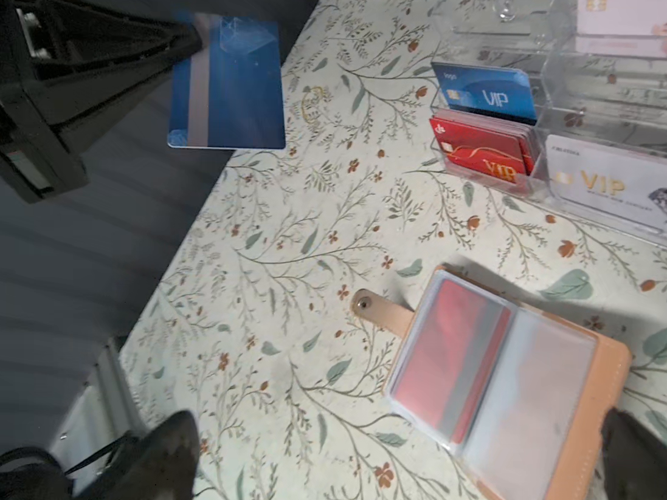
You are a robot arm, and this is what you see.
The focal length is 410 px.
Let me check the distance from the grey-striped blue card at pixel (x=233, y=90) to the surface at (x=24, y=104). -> 83 millimeters
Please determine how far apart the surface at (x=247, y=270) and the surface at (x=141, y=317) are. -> 243 millimeters
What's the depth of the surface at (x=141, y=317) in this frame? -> 683 millimeters
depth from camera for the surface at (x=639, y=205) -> 215 millimeters
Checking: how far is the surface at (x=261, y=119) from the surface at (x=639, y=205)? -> 221 millimeters
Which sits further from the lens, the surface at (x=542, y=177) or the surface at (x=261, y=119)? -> the surface at (x=542, y=177)
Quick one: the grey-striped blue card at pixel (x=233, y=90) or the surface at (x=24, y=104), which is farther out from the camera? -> the grey-striped blue card at pixel (x=233, y=90)
